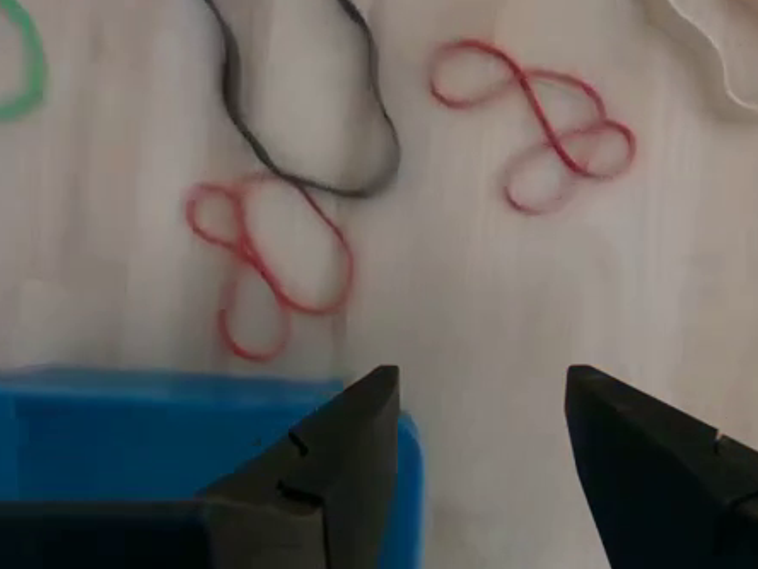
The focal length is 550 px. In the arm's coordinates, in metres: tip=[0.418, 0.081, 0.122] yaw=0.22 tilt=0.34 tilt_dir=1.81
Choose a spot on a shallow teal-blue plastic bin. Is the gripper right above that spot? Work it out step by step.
Shallow teal-blue plastic bin: at (52, 433)
Where the gripper would land: (454, 330)
Offset right in the image: about -0.173 m
Offset up in the image: about -0.044 m
Image right, in the arm's axes = (cos(yaw), sin(yaw)) = (cos(0.22), sin(0.22)) = (0.976, 0.218)
Image up, in the arm's axes = (-sin(yaw), cos(yaw)) = (-0.218, 0.976)
Move = offset right * image right + offset up * image up = -0.173 * (0.976, 0.218) + (-0.044) * (-0.218, 0.976) = (-0.159, -0.081) m
Goal = tip + move = (0.418, 0.081) + (-0.159, -0.081) = (0.259, 0.000) m
Length of the move = sqrt((-0.159)^2 + (-0.081)^2) = 0.178 m
Lined up (within 0.02 m)? 0.178 >= 0.02, so no
